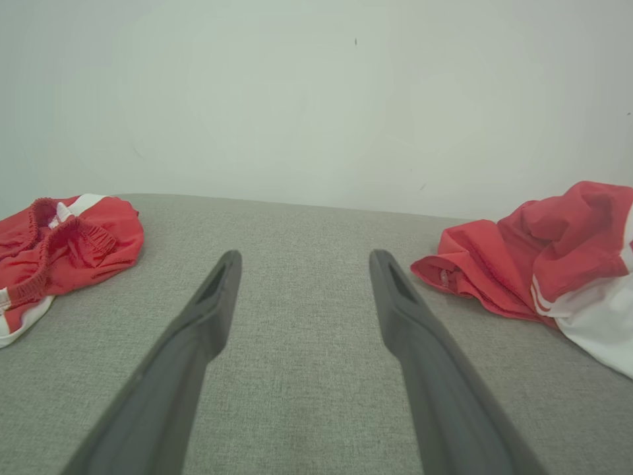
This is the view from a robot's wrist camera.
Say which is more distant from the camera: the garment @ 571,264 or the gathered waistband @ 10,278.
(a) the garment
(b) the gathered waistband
a

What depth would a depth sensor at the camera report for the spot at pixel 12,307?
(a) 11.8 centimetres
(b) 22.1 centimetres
b

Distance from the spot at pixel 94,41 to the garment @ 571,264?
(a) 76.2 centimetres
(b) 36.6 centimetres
a

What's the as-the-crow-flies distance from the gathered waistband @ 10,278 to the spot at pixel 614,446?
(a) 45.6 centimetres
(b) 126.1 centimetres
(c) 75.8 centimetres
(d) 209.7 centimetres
a

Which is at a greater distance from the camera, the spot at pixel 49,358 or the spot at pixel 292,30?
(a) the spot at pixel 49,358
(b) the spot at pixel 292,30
b

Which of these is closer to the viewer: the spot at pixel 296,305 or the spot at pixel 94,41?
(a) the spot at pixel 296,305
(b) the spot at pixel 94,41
a

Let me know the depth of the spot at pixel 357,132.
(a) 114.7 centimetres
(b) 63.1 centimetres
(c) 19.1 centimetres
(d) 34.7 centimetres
b

